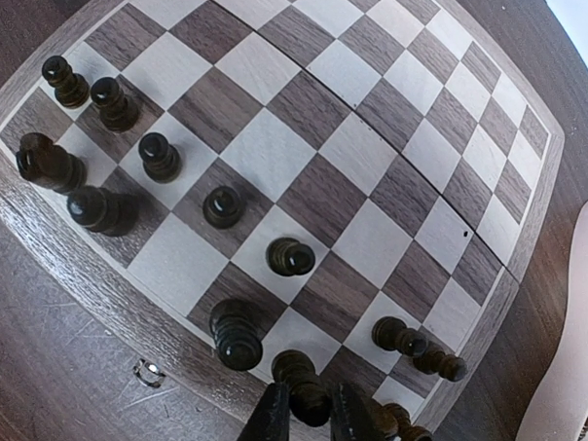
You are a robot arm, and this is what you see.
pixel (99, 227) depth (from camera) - 96 millimetres.
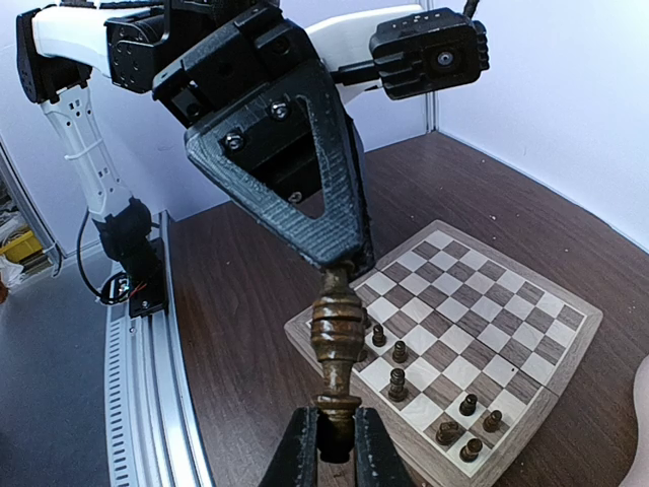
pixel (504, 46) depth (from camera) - 572 millimetres.
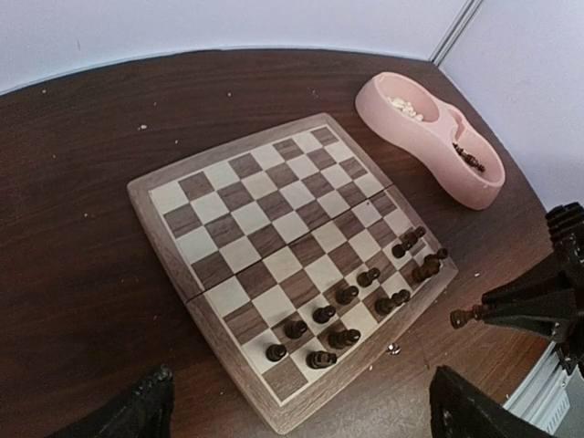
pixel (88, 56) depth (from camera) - 382 millimetres.
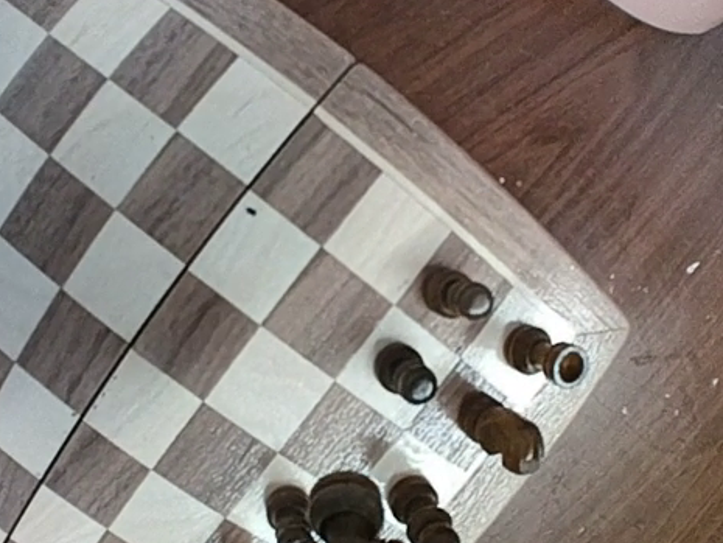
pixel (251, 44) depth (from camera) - 154 millimetres.
